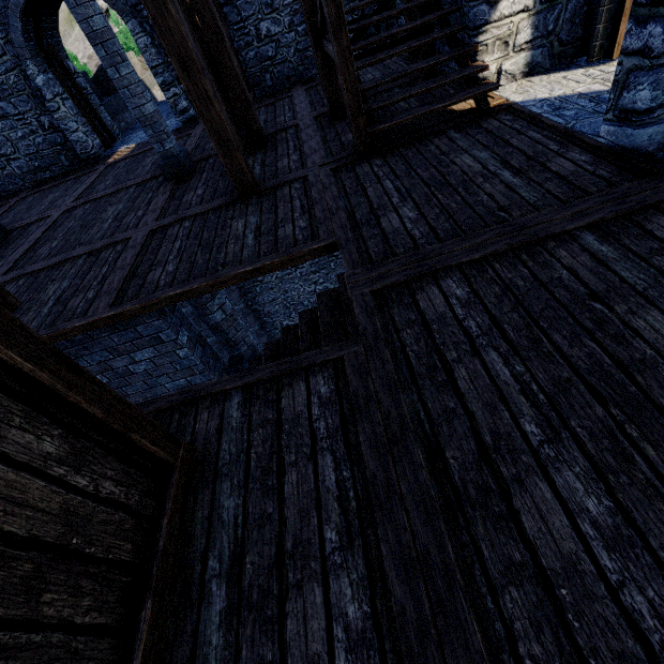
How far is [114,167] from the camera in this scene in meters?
9.69

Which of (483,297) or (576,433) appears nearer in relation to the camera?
(576,433)

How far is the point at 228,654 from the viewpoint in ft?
5.29

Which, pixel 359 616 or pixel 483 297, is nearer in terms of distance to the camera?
pixel 359 616

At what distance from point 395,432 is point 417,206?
272 cm

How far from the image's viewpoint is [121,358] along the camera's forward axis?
4.70 m

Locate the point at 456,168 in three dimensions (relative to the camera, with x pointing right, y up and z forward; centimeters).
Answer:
(150, 196, 411)

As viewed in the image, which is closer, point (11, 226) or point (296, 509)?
point (296, 509)

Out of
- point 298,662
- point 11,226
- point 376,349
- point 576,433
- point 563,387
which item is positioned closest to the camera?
point 298,662

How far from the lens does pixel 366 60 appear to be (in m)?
5.23

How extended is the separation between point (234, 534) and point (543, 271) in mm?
2822

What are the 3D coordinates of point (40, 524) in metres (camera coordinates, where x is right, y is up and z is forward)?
(-1.12, -0.74, 1.33)

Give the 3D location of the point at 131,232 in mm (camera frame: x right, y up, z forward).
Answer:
(-3309, 1634, 5690)

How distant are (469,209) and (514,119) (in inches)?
86.3

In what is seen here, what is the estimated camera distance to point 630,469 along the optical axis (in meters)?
1.64

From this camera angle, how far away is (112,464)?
172 cm

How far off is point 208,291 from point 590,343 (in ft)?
11.9

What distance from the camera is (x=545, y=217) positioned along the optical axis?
300 cm

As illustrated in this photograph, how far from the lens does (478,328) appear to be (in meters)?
2.45

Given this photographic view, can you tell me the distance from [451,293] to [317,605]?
222cm

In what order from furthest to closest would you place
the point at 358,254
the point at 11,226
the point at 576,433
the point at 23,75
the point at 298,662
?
the point at 23,75 > the point at 11,226 > the point at 358,254 > the point at 576,433 > the point at 298,662

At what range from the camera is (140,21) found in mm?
9099

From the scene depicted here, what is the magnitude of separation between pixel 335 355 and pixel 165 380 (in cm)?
358
